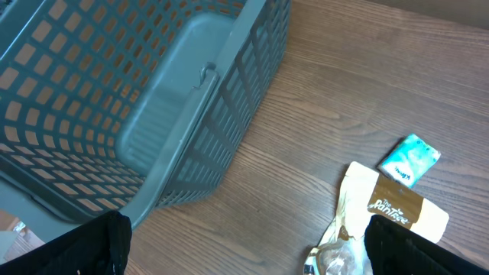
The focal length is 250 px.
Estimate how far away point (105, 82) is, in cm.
42.1
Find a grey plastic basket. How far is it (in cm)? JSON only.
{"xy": [126, 118], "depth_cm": 48.5}
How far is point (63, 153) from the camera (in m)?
0.349
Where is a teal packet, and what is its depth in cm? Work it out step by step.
Location: (413, 156)
Edge pixels: (393, 179), (425, 144)
Size in the image = √((425 − 393)² + (179 − 144)²) = 47 px
True size ≈ 7.5 cm
Depth = focal length × true size / size in the image = 250 × 7.5 / 47 = 39.9 cm
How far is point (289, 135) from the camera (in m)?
0.454
